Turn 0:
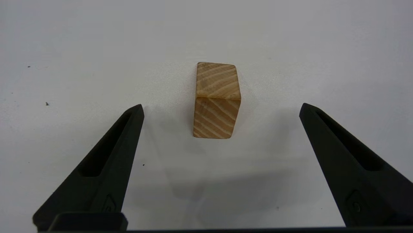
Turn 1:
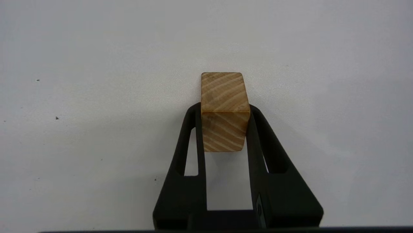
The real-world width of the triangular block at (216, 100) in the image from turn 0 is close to 25 mm.
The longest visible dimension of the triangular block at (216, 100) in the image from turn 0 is 47 mm.
